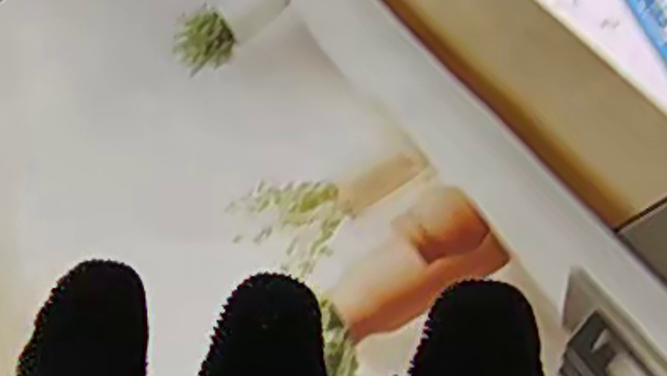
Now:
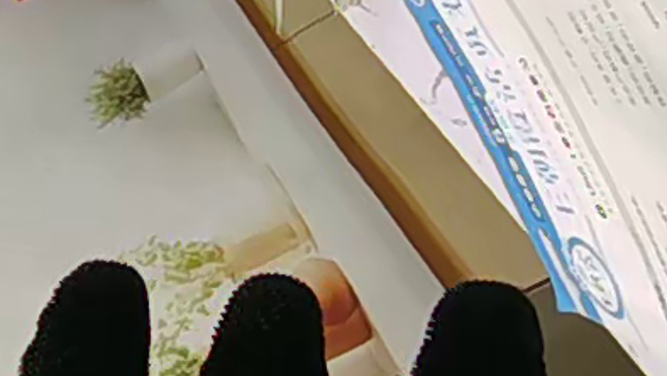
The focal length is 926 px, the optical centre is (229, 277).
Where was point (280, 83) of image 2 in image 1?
[374, 10]
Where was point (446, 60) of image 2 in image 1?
out of view
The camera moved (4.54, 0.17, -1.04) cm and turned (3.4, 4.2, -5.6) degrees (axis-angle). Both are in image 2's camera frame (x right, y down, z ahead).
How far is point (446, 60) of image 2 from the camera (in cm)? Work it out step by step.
Same point in image 1: out of view, so can't triangulate
Depth by eye ≈ 43.5 cm
